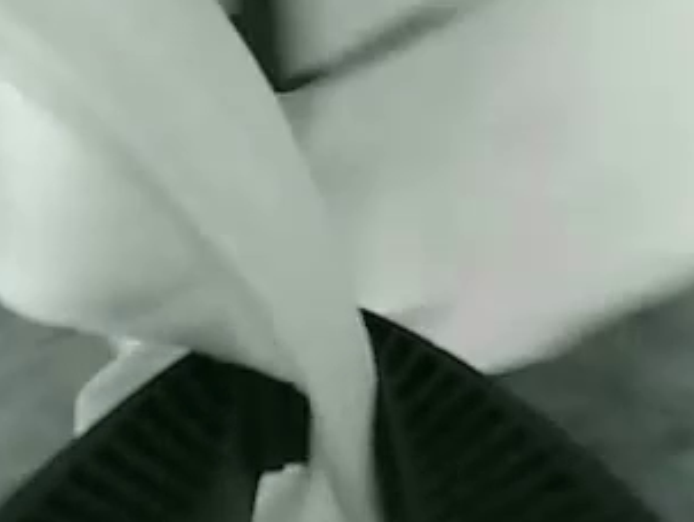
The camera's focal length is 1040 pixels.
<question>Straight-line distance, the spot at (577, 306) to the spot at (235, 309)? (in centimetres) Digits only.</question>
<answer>11.5</answer>
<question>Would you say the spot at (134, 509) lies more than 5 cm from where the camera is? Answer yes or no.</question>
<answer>Yes.</answer>
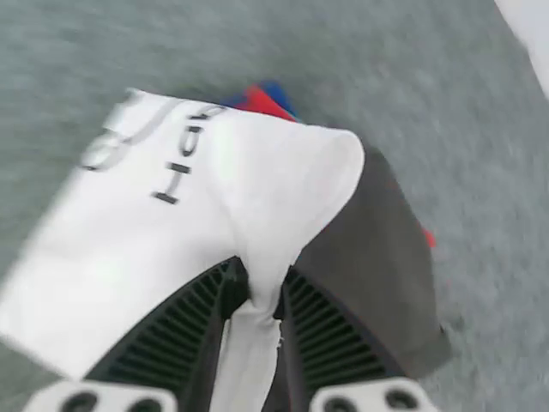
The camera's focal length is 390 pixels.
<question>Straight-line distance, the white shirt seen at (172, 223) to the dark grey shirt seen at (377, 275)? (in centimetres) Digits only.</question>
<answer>12.5</answer>
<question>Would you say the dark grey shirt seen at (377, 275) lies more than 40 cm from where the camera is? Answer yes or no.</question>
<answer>No.</answer>
